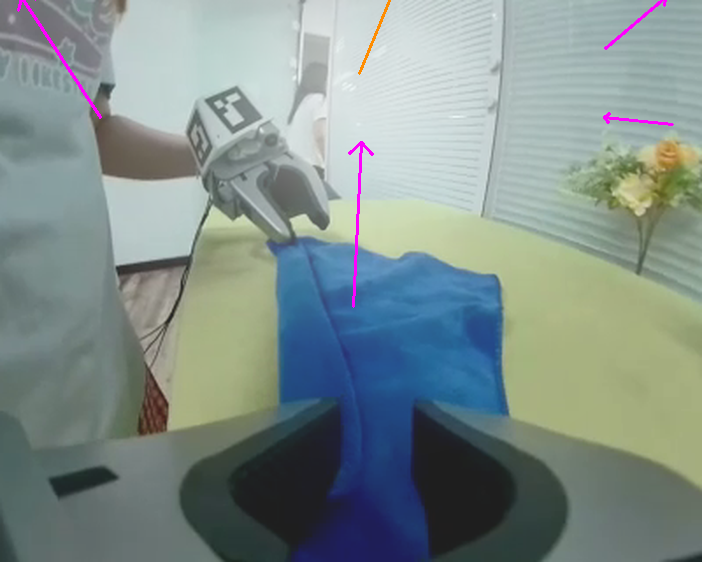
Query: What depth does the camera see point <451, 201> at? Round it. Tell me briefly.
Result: Looks like 69 cm.
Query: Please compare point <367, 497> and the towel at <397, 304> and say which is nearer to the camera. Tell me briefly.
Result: Point <367, 497>, I think.
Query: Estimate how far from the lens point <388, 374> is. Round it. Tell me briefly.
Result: 14 cm.
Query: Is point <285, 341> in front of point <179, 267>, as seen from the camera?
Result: yes
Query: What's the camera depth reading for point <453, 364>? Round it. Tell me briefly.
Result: Maybe 14 cm.
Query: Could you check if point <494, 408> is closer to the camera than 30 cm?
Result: yes
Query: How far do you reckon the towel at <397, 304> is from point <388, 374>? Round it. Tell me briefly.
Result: I get 8 cm.
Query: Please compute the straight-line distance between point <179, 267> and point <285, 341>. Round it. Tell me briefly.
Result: Around 234 cm.
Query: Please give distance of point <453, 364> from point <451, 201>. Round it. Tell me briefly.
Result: roughly 65 cm
